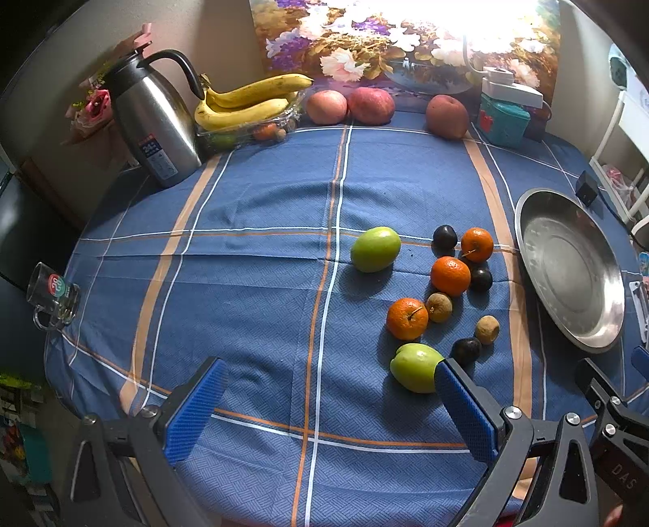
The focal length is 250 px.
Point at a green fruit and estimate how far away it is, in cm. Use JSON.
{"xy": [377, 247], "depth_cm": 22.3}
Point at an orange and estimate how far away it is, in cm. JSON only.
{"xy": [406, 321], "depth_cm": 19.7}
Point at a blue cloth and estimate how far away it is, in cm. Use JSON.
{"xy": [260, 288], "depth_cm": 25.5}
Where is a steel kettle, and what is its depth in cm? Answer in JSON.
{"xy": [152, 116], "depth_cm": 24.8}
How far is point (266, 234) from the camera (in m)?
0.284
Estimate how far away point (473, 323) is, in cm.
21.3
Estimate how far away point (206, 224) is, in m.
0.305
